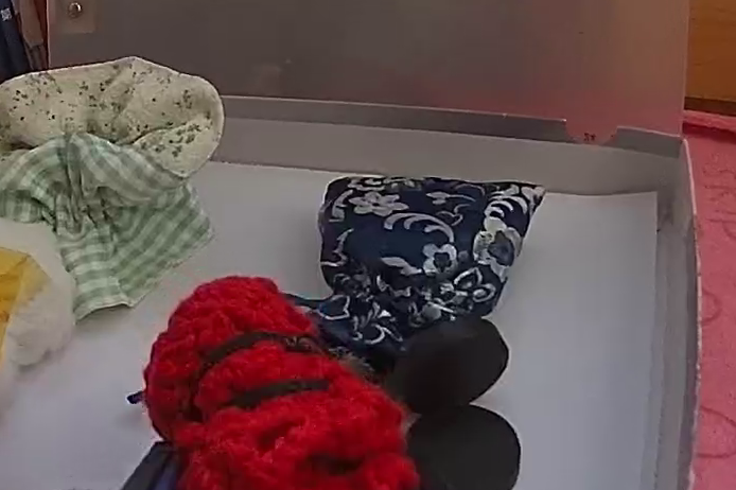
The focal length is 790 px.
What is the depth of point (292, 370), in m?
0.127
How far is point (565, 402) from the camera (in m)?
0.221
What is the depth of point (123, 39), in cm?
38.6
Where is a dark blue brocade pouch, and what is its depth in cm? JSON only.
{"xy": [409, 251], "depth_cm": 23.7}
